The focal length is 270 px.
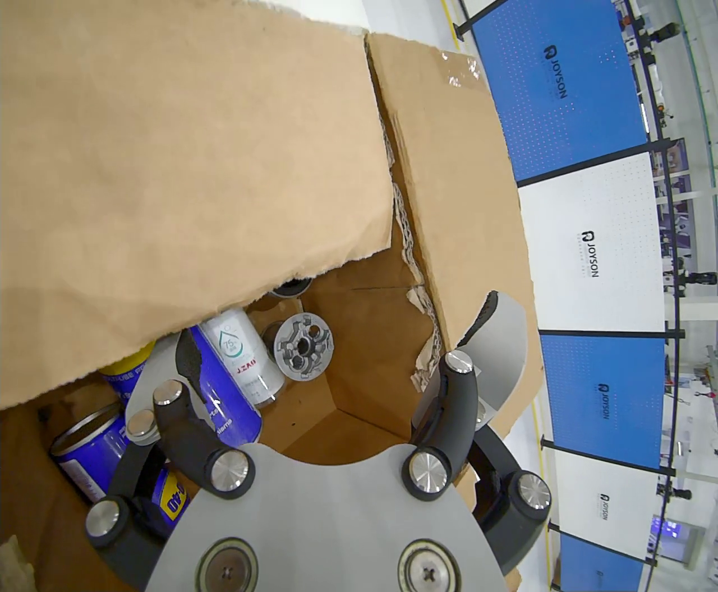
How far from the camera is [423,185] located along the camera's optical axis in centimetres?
16.9

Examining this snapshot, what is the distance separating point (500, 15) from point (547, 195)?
4.731 ft

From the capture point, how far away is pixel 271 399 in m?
0.228

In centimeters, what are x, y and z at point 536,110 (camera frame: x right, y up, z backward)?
(155.5, 141.6, -195.7)

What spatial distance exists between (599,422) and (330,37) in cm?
359.0

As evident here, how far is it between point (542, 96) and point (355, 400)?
2.756 m

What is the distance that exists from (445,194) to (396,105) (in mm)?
63

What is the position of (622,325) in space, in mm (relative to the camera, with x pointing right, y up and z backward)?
(2302, -286, -1993)

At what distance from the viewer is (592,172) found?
184.2 cm

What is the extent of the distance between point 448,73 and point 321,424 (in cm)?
33.9

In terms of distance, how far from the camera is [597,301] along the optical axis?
2.081 meters

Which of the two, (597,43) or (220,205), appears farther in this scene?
(597,43)

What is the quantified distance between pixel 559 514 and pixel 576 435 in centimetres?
126.2

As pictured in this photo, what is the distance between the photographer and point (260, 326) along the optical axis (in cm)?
26.1

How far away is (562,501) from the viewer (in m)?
2.824

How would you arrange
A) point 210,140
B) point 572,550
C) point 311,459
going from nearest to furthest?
point 210,140, point 311,459, point 572,550

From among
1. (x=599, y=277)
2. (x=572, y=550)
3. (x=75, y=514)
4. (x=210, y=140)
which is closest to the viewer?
(x=210, y=140)

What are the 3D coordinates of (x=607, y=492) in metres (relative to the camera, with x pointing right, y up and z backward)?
(2.749, -2.046, -2.408)

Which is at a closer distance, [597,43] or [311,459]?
[311,459]

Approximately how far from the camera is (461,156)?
19.2cm

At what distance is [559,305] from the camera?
7.581ft

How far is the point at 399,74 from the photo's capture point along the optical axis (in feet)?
0.520

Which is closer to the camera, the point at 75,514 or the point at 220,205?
the point at 220,205
